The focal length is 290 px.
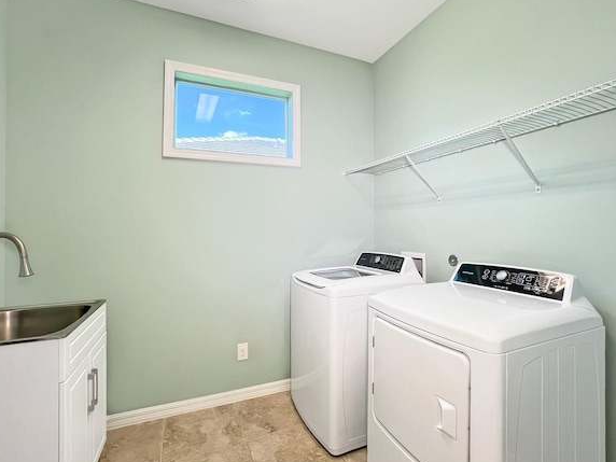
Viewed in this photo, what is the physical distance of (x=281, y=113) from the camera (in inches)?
95.1

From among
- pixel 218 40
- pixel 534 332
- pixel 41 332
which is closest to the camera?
pixel 534 332

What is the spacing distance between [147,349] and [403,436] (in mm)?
1642

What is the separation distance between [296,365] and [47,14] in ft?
8.66

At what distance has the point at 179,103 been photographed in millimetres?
2111

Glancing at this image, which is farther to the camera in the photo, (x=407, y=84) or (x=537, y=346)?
(x=407, y=84)

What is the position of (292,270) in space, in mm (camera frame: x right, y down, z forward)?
(-118, 317, 2283)

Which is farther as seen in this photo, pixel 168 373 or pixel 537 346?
pixel 168 373

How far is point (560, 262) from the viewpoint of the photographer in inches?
49.1

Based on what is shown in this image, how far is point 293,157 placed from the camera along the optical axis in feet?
7.55

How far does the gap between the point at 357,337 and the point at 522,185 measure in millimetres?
1159

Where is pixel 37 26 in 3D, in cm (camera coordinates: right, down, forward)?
(-157, -119, 175)

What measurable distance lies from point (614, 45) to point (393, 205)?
1437 millimetres

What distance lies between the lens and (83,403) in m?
1.31

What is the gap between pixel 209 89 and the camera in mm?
2220

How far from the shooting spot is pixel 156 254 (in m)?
1.95

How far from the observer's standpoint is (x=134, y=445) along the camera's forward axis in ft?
5.54

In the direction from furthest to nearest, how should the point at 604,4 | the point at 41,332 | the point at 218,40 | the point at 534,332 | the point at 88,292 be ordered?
the point at 218,40 → the point at 88,292 → the point at 41,332 → the point at 604,4 → the point at 534,332

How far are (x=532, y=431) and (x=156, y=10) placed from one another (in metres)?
2.92

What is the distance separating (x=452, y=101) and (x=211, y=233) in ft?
5.99

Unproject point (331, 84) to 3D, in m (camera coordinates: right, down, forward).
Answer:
(0.20, -1.24, 2.47)

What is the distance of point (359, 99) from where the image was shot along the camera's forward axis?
8.45 feet

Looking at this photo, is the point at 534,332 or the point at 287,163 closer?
the point at 534,332
